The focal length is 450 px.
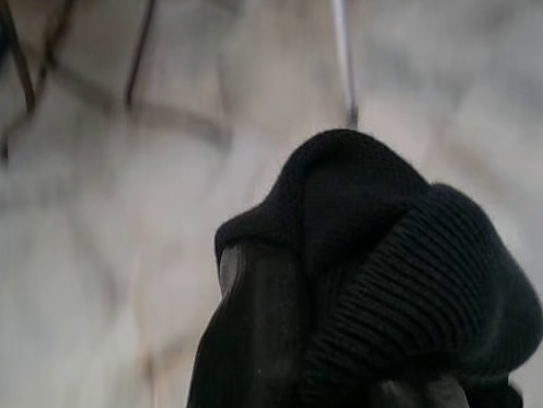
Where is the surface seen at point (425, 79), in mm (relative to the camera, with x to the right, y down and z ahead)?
(314, -253, 908)

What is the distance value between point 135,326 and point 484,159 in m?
0.71

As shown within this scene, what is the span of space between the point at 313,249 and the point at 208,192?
846mm

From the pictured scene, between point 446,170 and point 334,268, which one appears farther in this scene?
point 446,170

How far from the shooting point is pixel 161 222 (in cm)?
90.4

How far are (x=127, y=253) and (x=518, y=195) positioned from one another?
29.15 inches

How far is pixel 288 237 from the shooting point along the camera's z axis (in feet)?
0.26

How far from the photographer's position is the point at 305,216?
79 mm

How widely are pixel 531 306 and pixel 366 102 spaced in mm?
877

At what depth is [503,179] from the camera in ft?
2.59

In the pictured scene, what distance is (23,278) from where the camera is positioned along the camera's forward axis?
3.034 feet

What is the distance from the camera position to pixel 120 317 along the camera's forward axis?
83.1cm

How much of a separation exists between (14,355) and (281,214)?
3.136 ft

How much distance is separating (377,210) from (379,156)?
0.64 inches

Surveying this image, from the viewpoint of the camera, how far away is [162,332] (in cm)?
79.9

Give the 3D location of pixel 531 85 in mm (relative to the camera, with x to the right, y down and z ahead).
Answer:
(498, -227, 846)

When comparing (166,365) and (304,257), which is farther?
(166,365)

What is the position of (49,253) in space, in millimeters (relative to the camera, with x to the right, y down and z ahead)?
(-468, 106, 937)

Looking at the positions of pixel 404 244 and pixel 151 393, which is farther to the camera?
pixel 151 393

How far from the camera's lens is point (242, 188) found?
89.1 cm

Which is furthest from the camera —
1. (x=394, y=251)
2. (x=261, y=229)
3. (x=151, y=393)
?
(x=151, y=393)

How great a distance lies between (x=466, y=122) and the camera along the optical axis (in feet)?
2.77

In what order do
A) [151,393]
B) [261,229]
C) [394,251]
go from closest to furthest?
[394,251], [261,229], [151,393]
